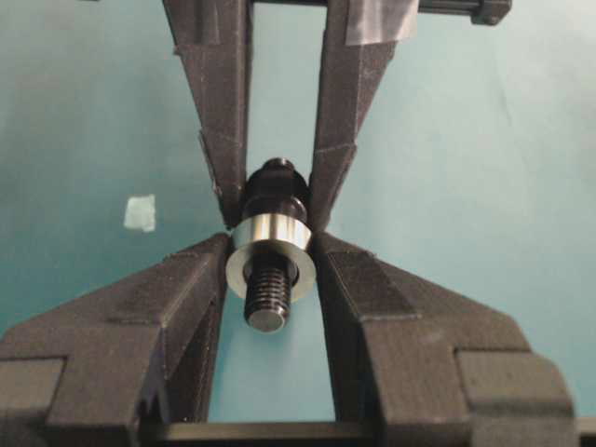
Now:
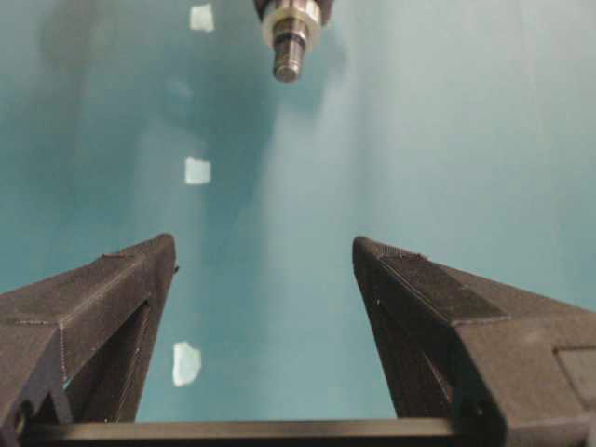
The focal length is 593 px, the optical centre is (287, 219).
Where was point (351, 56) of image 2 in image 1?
hidden
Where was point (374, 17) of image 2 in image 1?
[378, 209]
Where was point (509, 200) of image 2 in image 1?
out of view
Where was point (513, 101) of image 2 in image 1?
[569, 338]
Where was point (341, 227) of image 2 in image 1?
out of view
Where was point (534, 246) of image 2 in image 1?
out of view
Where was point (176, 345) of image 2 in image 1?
out of view
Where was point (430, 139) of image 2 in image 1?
hidden
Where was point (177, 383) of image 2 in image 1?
out of view
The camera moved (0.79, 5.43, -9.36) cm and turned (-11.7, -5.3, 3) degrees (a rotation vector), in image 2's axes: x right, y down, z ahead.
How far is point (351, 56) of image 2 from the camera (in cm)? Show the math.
Same point in image 1: hidden, so can't triangulate
Depth ≈ 29.7 cm
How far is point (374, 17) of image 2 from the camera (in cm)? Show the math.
Same point in image 1: (378, 209)
Lens distortion: small
With the camera's turn undone = (378, 209) rotated by (11.7, 5.3, -3) degrees = (434, 78)
Parallax in y = 78 - 17 = 61 px
Pixels from centre = 78 - 219 = -141 px
Depth = (focal length * move down - pixels from centre * move ahead) / parallax = (593 * 5.43 - (-141) * (-9.36)) / 61 = (3219.99 - 1319.76) / 61 = 1900.23 / 61 = 31.2 cm
